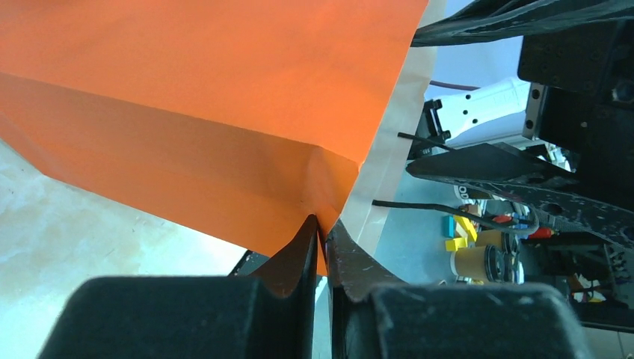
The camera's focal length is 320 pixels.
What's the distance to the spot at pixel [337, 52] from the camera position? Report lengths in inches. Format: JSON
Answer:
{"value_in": 5.5}
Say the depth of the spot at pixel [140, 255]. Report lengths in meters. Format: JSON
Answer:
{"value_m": 0.302}
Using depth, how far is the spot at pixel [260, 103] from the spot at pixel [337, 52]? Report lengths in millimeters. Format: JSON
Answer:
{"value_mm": 42}
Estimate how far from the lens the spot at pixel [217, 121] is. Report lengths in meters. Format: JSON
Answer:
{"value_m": 0.122}
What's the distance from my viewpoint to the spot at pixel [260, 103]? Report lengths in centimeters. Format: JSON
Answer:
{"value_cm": 12.4}
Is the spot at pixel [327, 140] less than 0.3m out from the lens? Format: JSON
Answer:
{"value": true}
